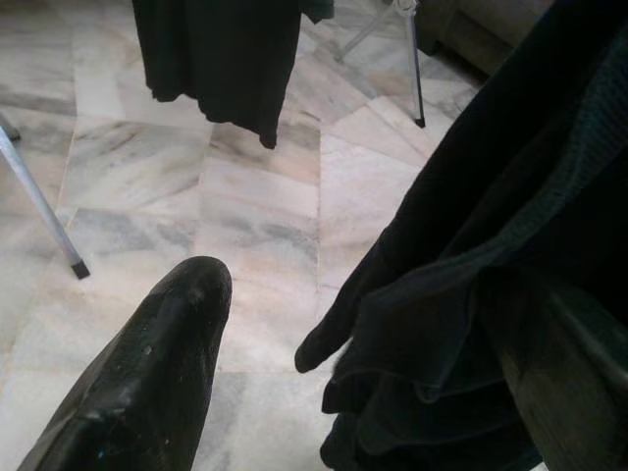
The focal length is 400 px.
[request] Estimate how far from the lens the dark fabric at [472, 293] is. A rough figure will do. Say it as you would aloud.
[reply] Nine centimetres.
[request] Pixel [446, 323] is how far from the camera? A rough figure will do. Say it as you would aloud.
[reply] Nine centimetres.
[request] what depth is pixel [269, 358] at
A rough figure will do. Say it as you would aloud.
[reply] Seventy-six centimetres.
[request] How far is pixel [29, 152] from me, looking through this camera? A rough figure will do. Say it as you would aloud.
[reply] Ninety-three centimetres.
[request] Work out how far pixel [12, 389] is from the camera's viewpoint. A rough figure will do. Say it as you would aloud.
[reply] Sixty-four centimetres.
